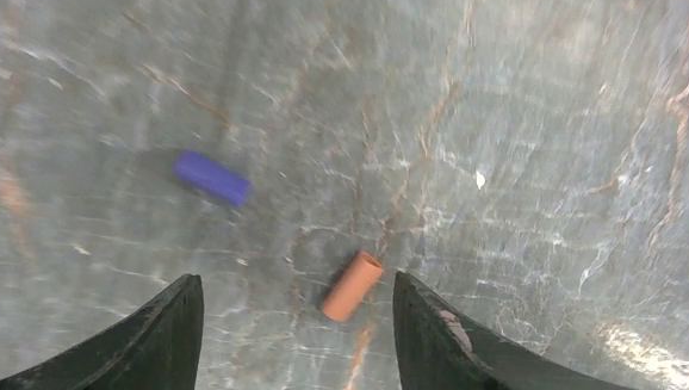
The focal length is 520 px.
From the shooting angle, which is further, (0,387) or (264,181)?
(264,181)

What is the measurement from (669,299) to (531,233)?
7.1cm

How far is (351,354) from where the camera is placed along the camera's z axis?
0.775 feet

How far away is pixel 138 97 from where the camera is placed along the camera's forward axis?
204 mm

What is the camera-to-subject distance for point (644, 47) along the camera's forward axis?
0.210m

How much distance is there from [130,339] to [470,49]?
0.548 feet

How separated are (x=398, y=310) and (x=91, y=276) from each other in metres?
0.153

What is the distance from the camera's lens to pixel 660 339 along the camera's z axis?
0.241m

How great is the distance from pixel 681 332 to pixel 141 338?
0.797 ft

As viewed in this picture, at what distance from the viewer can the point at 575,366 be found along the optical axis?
24.2cm

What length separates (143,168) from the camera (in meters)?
0.211

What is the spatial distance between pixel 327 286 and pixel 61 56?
0.477 ft

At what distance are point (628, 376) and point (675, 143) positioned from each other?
0.108m

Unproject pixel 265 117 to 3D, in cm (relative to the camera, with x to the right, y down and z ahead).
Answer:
(-3.3, -3.1, 20.9)

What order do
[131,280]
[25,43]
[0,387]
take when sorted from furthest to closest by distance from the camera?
[131,280], [25,43], [0,387]

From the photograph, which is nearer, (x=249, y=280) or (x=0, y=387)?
(x=0, y=387)

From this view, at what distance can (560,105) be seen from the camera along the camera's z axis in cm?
21.4

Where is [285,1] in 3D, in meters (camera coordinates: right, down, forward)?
(-0.023, -0.074, 0.199)

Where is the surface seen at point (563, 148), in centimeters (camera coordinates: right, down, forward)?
(8.8, -1.9, 21.8)

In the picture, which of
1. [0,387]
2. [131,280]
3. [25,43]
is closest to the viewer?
[0,387]

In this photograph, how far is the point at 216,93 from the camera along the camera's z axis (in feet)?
0.675

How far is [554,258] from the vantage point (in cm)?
22.9
